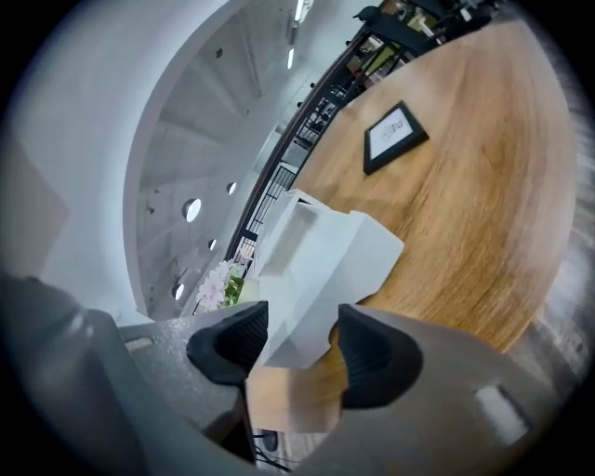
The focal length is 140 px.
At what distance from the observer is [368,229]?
0.353 feet

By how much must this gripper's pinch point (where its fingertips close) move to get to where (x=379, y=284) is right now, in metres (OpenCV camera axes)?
(0.083, -0.006, 0.012)

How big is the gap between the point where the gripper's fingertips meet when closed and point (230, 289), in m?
0.30

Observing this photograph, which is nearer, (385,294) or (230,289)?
(385,294)

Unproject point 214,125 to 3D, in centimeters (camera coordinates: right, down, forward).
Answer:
(-250.1, -324.0, 309.7)

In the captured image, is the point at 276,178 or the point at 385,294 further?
the point at 276,178

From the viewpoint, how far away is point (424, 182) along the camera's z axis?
0.388ft

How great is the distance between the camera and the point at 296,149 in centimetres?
538.0

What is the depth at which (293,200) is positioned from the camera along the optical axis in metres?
0.25

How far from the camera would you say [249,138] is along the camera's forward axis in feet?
14.85

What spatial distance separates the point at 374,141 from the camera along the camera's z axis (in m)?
0.22

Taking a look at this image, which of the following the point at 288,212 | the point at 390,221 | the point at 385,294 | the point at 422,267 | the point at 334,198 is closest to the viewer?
the point at 422,267

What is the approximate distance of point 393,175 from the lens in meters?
0.17

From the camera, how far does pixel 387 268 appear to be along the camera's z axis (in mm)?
116

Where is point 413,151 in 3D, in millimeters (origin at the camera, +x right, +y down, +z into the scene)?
(155, -116, 143)

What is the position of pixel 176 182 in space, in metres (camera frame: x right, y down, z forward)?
(-3.226, -1.381, 2.836)

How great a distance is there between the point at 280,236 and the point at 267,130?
20.208 feet

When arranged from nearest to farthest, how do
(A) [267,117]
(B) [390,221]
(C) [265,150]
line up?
1. (B) [390,221]
2. (A) [267,117]
3. (C) [265,150]

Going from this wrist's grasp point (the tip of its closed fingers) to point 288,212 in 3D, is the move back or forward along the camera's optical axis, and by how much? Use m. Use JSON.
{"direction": "forward", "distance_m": 0.142}

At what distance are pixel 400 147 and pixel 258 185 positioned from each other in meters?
0.97

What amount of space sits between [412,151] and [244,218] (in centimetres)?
110.0

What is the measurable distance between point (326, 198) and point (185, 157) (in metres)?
4.32

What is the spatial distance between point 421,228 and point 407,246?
2.2cm

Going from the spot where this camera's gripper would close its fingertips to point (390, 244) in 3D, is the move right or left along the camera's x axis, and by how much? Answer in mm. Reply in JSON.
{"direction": "right", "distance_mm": 88}

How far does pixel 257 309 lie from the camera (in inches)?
3.05

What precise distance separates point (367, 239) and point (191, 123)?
4.35 m

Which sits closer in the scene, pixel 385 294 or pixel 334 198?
pixel 385 294
